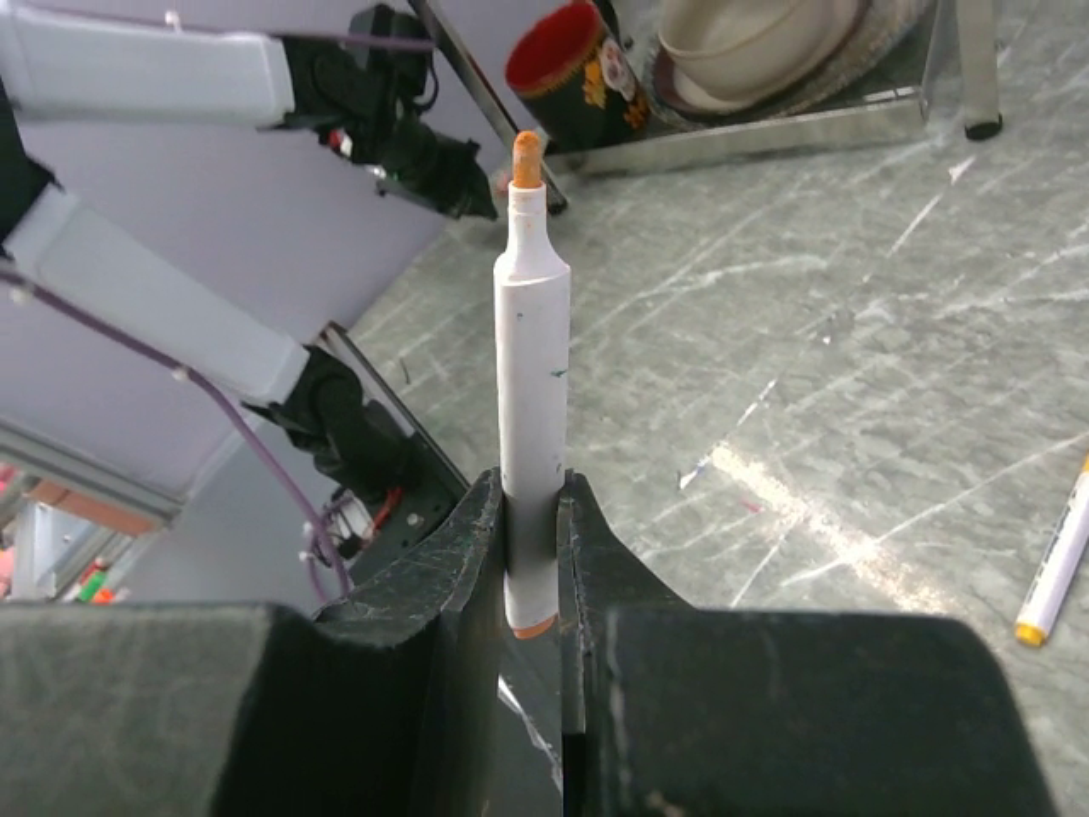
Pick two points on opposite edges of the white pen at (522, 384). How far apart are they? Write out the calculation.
Real size ≈ 1.2 cm
Endpoints: (497, 384), (567, 384)
Size in pixels = 567 - 497 = 70 px
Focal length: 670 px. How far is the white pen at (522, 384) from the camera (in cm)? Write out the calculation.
Depth = focal length * real size / size in pixels = 670 * 1.2 / 70 = 11.5 cm
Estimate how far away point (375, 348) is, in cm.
77.0
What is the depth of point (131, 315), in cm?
42.8
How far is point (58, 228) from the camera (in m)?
0.395
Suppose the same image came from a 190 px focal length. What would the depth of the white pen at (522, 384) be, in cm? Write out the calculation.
Depth = focal length * real size / size in pixels = 190 * 1.2 / 70 = 3.3 cm
